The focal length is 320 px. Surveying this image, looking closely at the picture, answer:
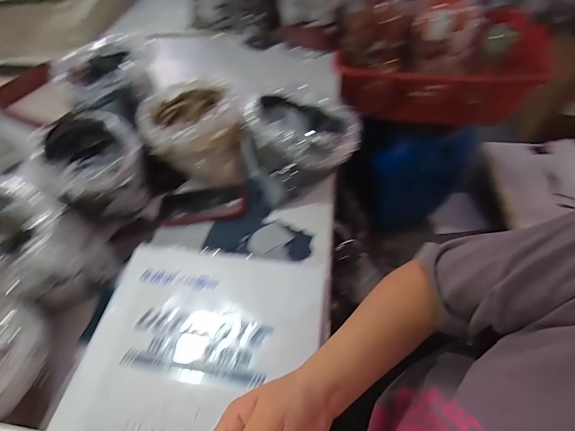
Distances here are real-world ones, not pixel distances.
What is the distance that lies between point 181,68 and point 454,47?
0.924 metres

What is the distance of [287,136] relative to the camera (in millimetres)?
584

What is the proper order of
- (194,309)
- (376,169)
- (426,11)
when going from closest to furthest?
(194,309) → (426,11) → (376,169)

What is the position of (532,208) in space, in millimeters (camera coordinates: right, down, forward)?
(1031, -31, 1461)

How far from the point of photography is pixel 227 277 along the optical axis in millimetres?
479

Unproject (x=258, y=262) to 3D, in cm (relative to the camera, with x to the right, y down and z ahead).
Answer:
(-4.7, 7.4, 49.8)

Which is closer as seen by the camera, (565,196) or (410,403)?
(410,403)

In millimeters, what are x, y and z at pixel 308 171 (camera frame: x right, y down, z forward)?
(35, -79, 587)

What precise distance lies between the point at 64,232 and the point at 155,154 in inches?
8.66

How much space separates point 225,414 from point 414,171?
3.834 feet

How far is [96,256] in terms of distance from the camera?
1.665ft

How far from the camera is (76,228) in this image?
0.486 m

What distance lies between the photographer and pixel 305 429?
10.33 inches

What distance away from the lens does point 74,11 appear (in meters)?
1.090

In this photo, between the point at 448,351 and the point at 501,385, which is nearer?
the point at 501,385

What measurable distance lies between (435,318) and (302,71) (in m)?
0.928

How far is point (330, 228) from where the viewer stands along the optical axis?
1.969 ft

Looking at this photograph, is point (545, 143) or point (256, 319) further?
point (545, 143)

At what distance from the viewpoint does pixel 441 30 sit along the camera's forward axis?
0.927 m

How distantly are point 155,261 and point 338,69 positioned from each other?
2.375 ft

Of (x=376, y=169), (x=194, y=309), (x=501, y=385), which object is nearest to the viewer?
(x=501, y=385)

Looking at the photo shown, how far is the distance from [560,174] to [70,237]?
184.9cm

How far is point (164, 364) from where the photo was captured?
407 mm
